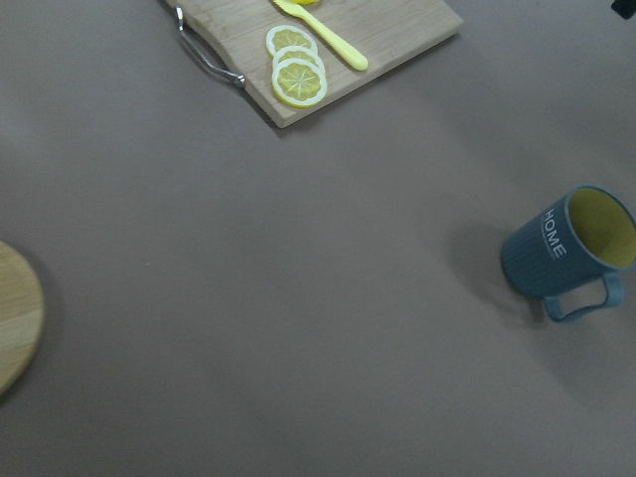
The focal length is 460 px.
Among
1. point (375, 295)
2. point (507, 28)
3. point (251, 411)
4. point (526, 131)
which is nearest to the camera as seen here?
point (251, 411)

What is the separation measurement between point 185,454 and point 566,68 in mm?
704

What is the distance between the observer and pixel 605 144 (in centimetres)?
62.3

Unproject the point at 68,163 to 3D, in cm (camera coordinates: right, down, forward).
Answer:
(-21.3, -6.6, 39.2)

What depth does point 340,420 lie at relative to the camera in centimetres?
36.5

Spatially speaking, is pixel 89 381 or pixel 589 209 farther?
pixel 589 209

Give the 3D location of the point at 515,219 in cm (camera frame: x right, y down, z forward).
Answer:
(21.9, -2.5, 51.6)

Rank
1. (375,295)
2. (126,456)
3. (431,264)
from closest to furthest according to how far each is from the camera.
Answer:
(126,456) → (375,295) → (431,264)

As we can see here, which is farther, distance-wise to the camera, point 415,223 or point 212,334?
point 415,223

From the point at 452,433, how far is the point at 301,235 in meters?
0.21

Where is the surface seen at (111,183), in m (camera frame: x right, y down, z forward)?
(-0.177, -0.050, 0.395)

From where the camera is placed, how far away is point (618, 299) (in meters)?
0.39

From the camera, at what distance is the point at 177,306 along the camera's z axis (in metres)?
0.37

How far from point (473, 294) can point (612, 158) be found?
329 mm

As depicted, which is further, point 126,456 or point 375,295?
point 375,295

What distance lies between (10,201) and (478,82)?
0.54m

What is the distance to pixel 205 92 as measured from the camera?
0.47 metres

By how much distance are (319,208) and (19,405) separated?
0.928 feet

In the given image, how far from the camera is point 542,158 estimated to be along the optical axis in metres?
0.57

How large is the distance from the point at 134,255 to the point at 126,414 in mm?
122

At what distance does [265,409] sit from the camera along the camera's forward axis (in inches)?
13.86

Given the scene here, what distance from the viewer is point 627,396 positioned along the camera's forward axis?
45.5cm

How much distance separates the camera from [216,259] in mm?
393
